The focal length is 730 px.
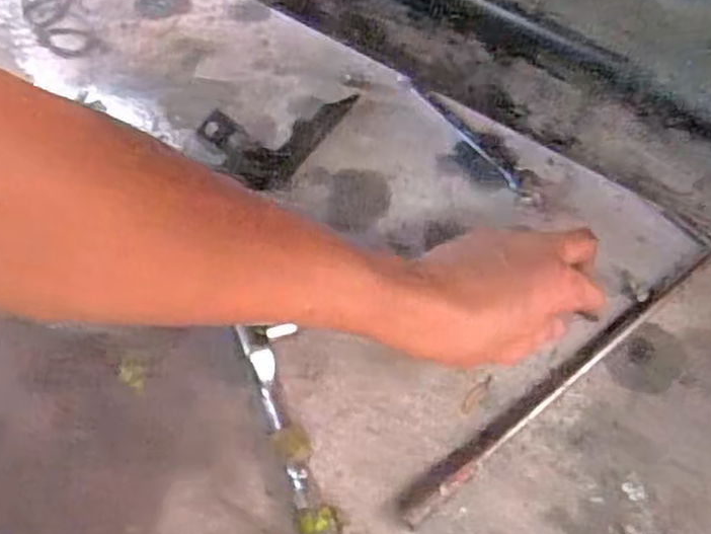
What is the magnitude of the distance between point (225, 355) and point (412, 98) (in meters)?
0.265

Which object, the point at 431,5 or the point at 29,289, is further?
the point at 29,289

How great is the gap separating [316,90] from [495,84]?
0.455 metres

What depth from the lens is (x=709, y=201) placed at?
6.07 inches

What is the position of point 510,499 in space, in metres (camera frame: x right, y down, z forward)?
(0.091, 0.136, 0.421)

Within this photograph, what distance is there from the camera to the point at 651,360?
0.465 meters

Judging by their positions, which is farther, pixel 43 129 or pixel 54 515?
pixel 54 515

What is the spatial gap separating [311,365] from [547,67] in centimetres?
33.8

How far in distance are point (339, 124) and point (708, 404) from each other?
13.43 inches

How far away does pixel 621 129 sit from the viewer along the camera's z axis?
0.516 feet

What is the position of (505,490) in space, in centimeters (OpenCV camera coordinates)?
(8.9, 13.2, 42.3)

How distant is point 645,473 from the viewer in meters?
0.425

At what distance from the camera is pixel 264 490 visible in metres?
0.427

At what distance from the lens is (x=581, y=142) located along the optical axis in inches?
6.57

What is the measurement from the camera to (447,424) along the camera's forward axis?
17.63 inches

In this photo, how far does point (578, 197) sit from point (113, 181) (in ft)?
1.206

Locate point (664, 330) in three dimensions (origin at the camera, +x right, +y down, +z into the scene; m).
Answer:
(0.205, 0.042, 0.475)

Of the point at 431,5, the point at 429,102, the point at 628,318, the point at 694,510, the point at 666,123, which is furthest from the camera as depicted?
the point at 429,102

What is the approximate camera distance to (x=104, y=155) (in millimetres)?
264

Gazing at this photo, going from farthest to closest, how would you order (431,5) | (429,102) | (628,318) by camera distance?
(429,102) → (628,318) → (431,5)

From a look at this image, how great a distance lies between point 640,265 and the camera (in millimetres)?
499

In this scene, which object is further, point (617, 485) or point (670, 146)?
point (617, 485)

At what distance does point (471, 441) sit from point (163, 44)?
430 millimetres
